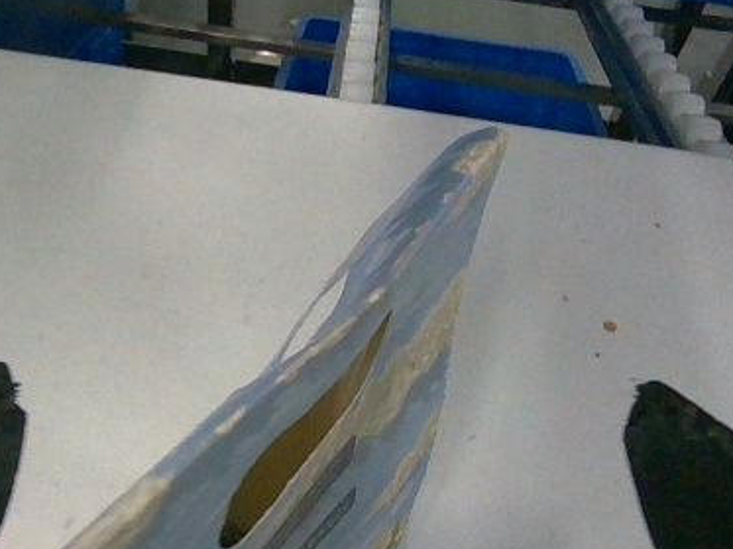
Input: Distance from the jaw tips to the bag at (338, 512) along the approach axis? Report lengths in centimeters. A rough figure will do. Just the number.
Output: 2
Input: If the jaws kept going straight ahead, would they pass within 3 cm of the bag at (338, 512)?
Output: No
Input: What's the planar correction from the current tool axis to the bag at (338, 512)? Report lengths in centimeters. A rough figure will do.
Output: right 1, then down 5
